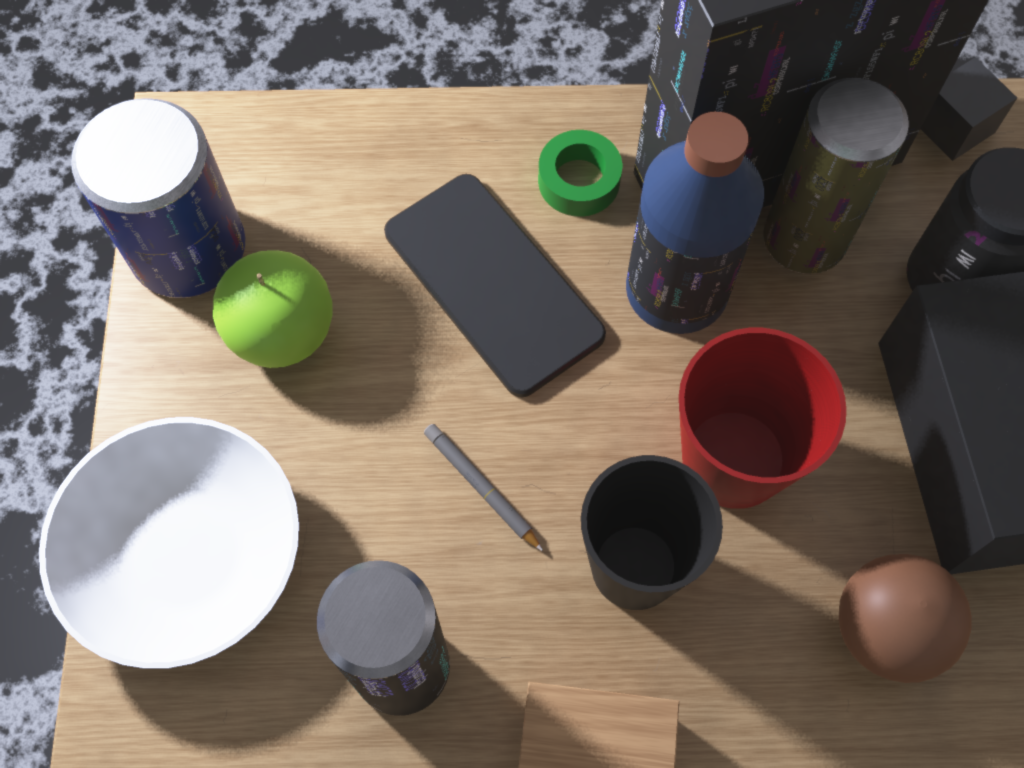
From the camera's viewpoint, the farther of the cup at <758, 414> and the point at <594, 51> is the point at <594, 51>.
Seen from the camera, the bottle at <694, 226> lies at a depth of 624mm.
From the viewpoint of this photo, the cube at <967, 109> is 749mm away.
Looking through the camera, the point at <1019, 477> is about 616mm away.
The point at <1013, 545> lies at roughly 624mm from the camera.
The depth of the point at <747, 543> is 682mm.
